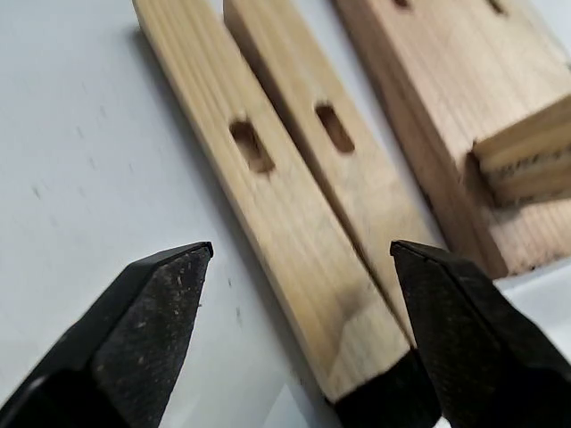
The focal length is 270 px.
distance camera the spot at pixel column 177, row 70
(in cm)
11.9 centimeters
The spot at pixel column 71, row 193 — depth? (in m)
0.108 meters
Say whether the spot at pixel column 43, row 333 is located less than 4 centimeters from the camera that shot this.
no
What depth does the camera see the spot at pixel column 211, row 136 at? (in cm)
11.2 centimeters
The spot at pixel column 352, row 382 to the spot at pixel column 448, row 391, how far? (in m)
0.041 meters
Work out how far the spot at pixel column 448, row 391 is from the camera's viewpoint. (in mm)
64 millimeters
